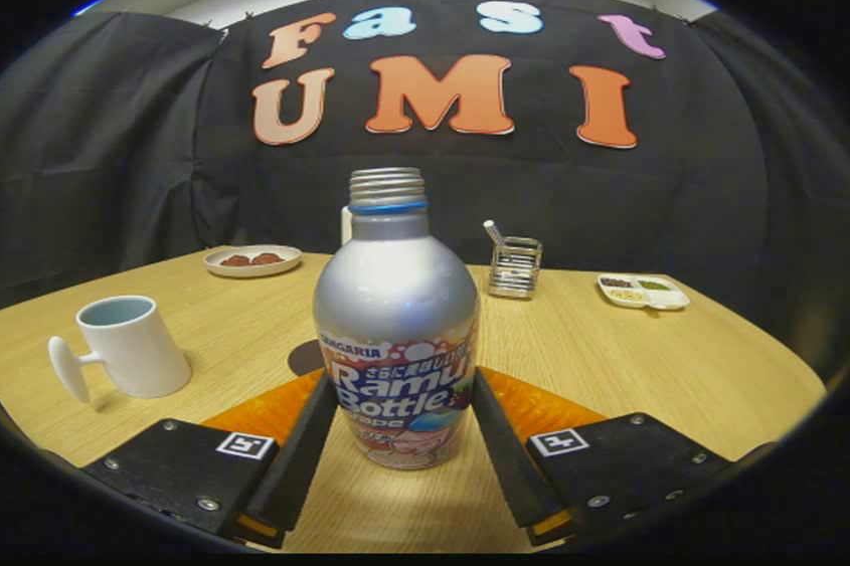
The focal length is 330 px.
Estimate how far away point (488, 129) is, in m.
0.709
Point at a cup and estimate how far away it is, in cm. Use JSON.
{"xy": [131, 347], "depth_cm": 18.8}
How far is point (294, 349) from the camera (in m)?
0.344
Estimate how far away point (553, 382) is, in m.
0.263
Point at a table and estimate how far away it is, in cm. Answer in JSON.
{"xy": [646, 356], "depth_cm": 28.0}
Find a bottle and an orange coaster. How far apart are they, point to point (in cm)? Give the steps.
Bottle: at (395, 327), depth ≈ 10.4 cm
Orange coaster: at (546, 406), depth ≈ 10.1 cm
Gap in the image plane ≈ 6.8 cm
Depth gap = 10.4 - 10.1 = 0.3 cm
Total distance = sqrt(gap in the image plane^2 + depth gap^2) = sqrt(6.8^2 + 0.3^2) = 6.8 cm
